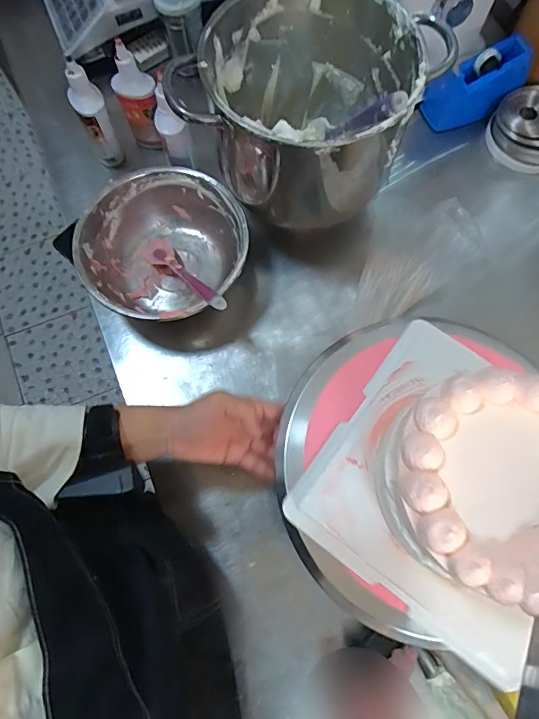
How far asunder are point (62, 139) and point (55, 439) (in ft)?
1.733

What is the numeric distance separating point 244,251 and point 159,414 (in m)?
0.228

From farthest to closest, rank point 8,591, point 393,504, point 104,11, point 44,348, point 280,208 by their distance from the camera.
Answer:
point 44,348
point 104,11
point 280,208
point 393,504
point 8,591

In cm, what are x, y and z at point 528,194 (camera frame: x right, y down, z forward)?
(44.9, -28.6, 76.6)

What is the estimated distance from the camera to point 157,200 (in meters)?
0.603

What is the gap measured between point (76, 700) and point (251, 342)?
422 millimetres

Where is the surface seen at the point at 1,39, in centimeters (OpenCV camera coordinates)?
(-58.8, -70.0, 96.8)

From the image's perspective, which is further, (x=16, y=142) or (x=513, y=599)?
(x=16, y=142)

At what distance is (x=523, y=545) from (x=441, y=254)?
1.246 feet

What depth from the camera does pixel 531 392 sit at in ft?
1.024

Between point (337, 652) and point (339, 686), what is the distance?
0.104 feet

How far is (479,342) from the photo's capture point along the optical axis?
1.464ft

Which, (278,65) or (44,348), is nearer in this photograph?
(278,65)

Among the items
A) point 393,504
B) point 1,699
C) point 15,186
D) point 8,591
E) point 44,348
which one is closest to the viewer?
point 1,699

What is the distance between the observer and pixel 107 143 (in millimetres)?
622

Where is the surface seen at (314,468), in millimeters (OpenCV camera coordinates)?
(41, 98, 399)

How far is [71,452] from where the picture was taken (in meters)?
0.387

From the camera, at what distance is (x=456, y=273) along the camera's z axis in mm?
562

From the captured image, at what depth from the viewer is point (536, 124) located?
0.643 m

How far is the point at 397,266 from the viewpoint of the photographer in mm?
580

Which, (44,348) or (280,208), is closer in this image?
(280,208)

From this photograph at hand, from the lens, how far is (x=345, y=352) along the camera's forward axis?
0.447 meters

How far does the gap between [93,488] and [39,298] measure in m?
1.253
